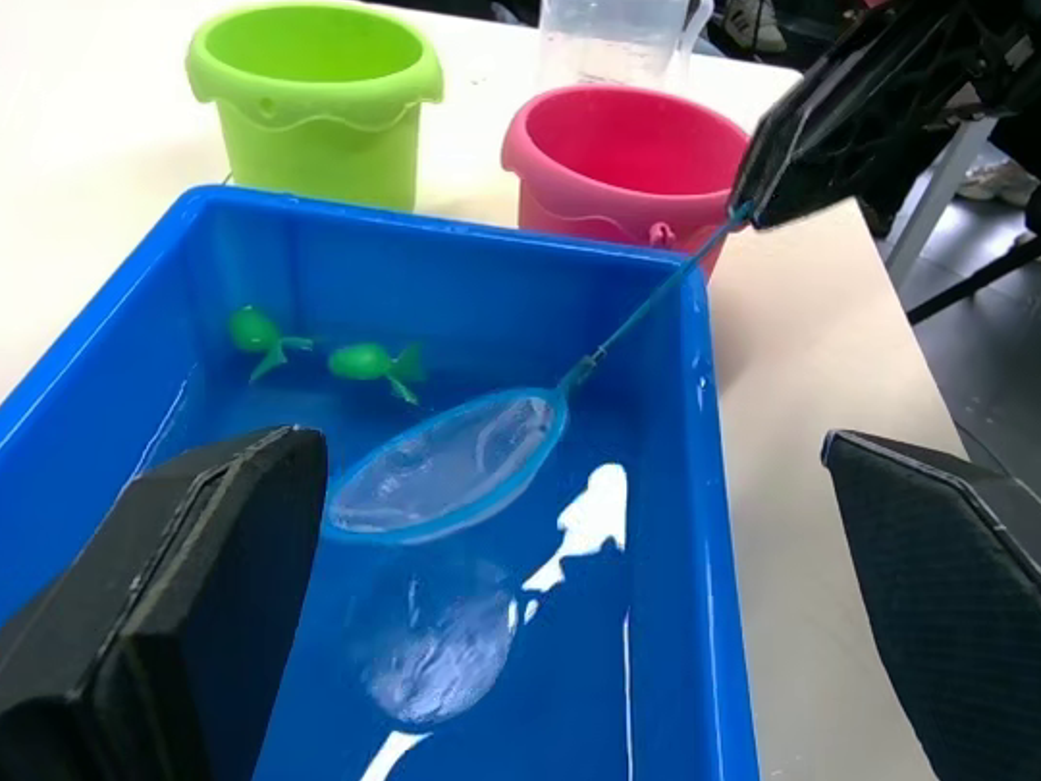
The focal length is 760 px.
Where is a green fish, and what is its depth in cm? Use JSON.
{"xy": [361, 361], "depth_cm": 29.3}
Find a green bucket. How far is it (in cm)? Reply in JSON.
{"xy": [319, 87], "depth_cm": 29.8}
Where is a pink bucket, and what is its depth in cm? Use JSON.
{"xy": [619, 164], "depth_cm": 38.2}
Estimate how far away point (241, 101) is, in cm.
29.7
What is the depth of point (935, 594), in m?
0.07
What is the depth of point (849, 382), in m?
0.37
